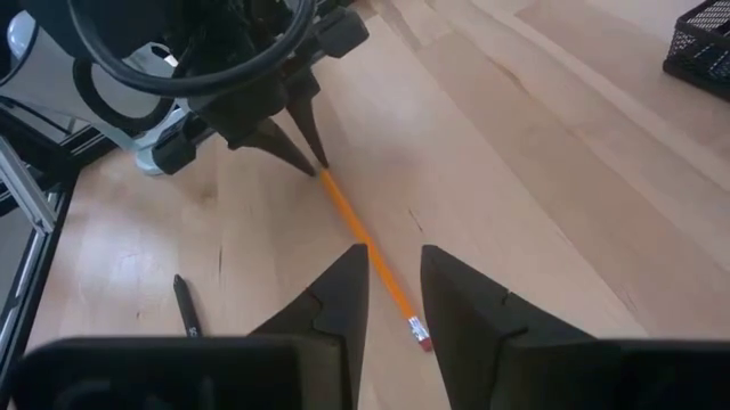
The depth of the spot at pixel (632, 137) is 23.2 centimeters.
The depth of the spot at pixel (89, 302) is 36.3 centimeters.
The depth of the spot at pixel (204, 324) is 28.9 centimeters.
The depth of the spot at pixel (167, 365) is 3.5 centimeters.
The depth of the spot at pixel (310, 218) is 30.4 centimeters.
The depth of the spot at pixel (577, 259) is 20.6 centimeters.
